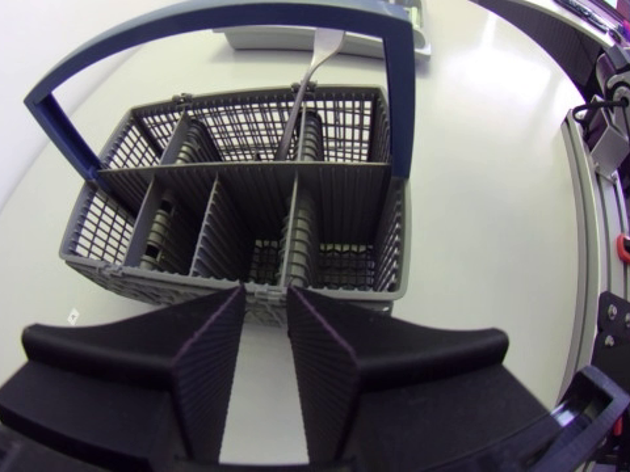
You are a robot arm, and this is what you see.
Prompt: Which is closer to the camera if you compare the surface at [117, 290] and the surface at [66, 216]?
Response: The surface at [117, 290].

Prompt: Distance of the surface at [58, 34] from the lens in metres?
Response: 0.320 m.

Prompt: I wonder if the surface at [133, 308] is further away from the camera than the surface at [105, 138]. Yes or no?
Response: No.

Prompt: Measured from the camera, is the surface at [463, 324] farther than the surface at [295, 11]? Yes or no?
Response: Yes.

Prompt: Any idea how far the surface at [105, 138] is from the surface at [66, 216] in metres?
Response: 0.151 m.

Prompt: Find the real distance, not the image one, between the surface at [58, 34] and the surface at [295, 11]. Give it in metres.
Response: 0.634 m.

